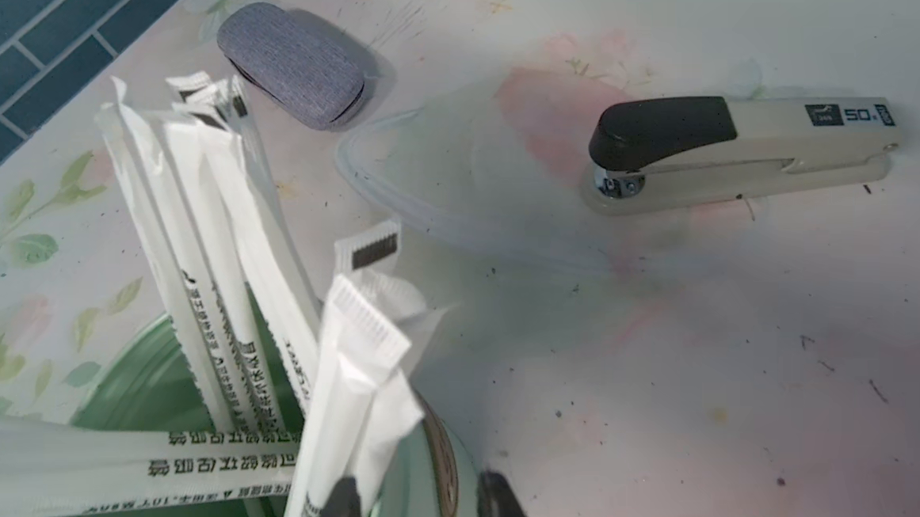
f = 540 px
Operator: Hey, is the stapler at (740, 147) within 10 cm of your fingertips right now?
Robot: No
Operator: In this wrist-cam shot, is the grey fabric case at (292, 60) on the left or the right side of the fingers?
Robot: Left, that's it.
Operator: Measured only along the gripper's pointing direction, how far away from the fingertips is the grey fabric case at (292, 60), in cm?
Robot: Approx. 34.3 cm.
